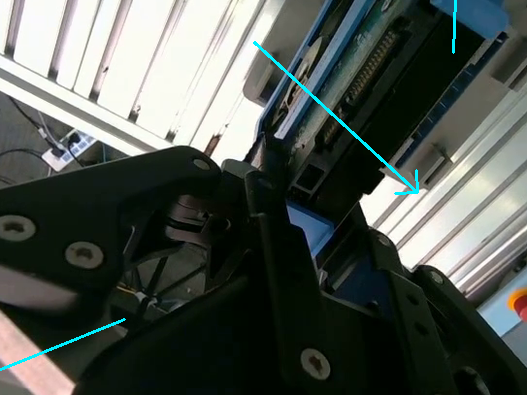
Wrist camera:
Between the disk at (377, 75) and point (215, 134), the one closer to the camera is the disk at (377, 75).
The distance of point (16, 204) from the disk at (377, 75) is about 92mm.
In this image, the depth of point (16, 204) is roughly 72mm.
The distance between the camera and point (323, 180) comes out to 122mm.
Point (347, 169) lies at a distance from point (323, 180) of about 8mm.
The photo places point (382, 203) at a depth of 412mm.
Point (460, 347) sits 98mm from the camera.
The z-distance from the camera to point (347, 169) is 118mm.
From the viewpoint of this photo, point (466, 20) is 92mm away.
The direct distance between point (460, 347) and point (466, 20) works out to 84mm.
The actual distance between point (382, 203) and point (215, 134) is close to 192mm.
